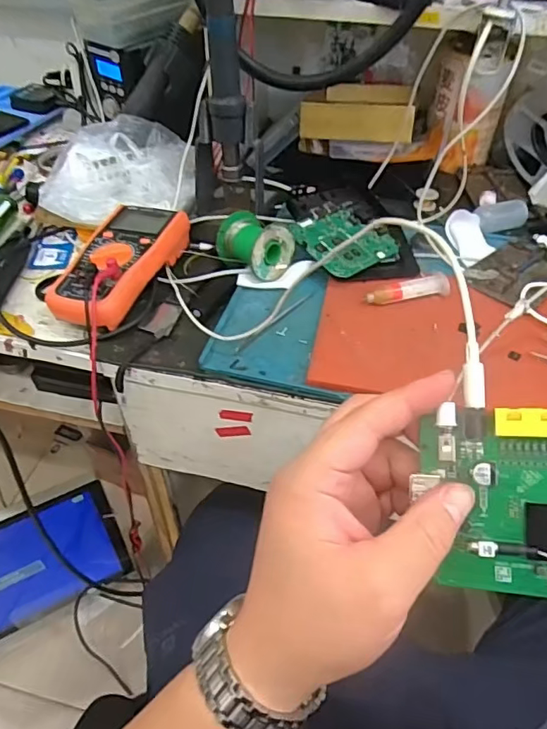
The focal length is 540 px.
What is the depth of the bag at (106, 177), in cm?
68.8
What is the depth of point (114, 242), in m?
0.562
